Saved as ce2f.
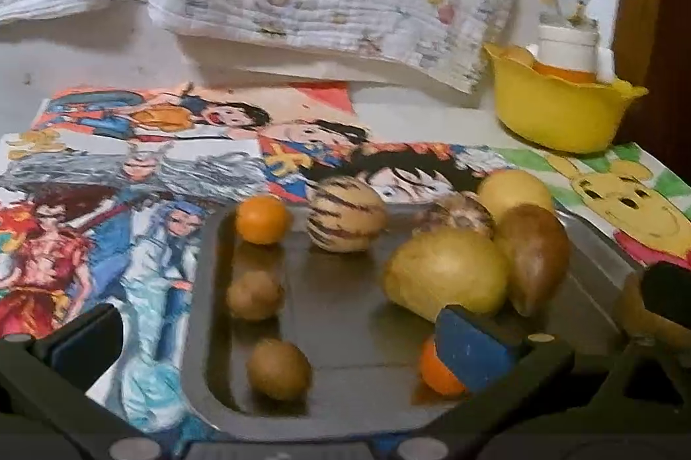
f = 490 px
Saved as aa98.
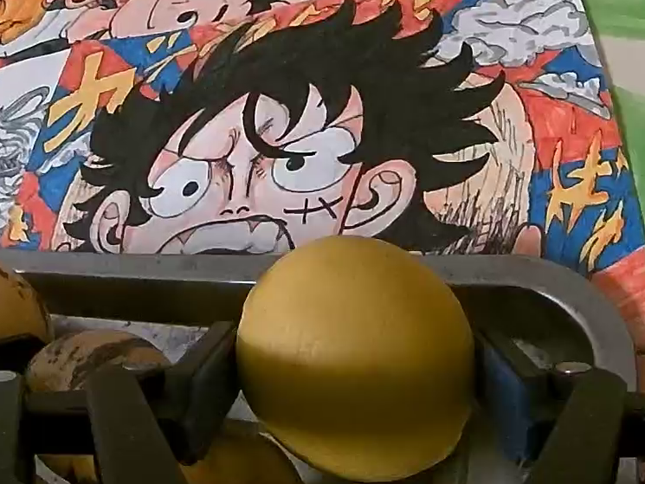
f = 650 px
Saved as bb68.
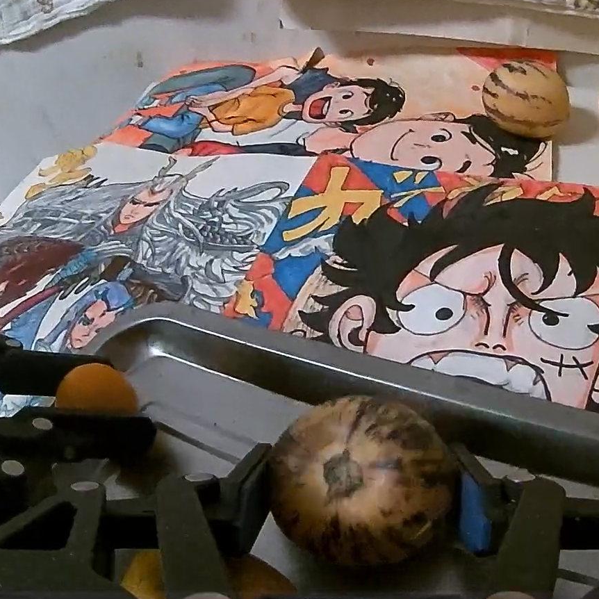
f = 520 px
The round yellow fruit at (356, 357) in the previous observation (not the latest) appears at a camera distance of 0.121m.
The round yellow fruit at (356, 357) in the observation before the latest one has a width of 0.048m.
